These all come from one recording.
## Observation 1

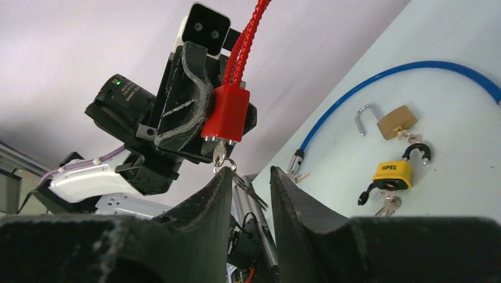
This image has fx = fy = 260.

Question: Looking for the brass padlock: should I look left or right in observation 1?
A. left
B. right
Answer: B.

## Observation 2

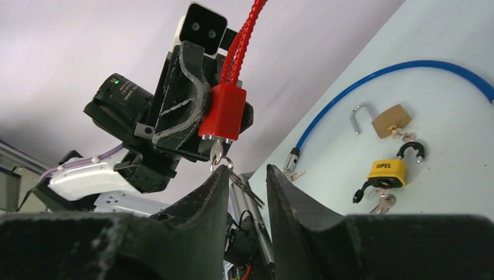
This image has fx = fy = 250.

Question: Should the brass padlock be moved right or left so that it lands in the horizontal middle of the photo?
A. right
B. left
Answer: B.

